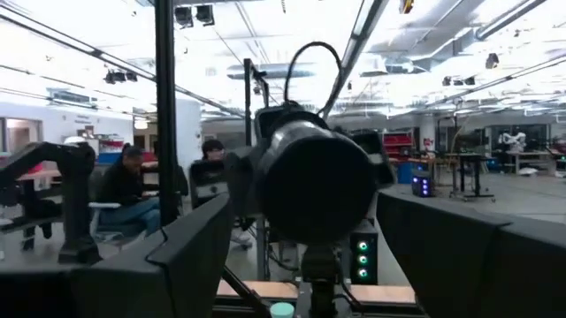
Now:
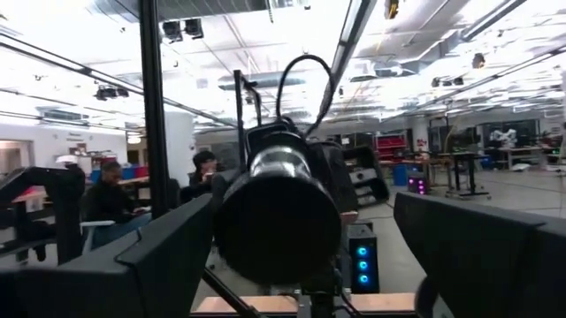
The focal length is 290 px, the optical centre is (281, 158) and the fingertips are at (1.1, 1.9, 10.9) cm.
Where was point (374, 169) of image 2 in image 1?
[383, 157]
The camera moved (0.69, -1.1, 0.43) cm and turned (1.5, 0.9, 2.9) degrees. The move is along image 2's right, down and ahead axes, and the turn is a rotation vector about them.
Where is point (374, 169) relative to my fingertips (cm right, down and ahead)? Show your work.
Same point in image 1: (383, 157)
Lens distortion: small
Corrected for the turn = (383, 157) rotated by (-1.5, -0.9, -2.9) degrees = (378, 160)
Disparity in y = 160 - 169 = -9 px, too small to triangulate
Depth ~ 26.4 cm
Right of the camera = (x - centre x) * depth / focal length = (374 - 281) * 26.4 / 290 = 8.5 cm
Down from the camera = (y - centre y) * depth / focal length = (169 - 158) * 26.4 / 290 = 1.0 cm
From the fingertips = (right, down, depth) - fingertips = (8.5, 1.0, 26.4) - (1.1, 1.9, 10.9) = (7.4, -0.9, 15.5) cm
Would the fingertips close on that exact spot? no
